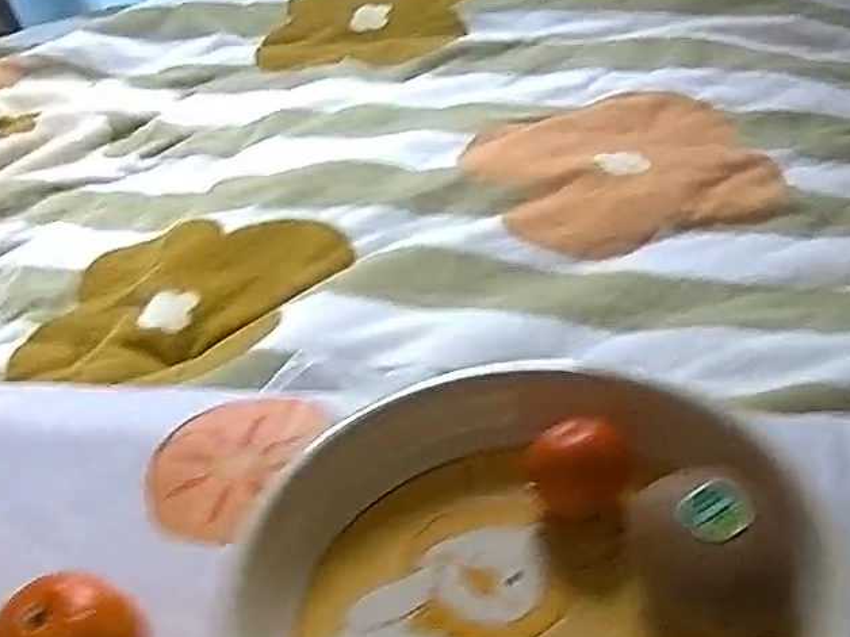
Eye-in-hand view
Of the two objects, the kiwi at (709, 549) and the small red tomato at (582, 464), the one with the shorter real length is the small red tomato.
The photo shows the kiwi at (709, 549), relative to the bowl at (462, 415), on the right.
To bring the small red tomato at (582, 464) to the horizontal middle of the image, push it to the left.
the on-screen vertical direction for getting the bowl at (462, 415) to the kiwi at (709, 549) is down
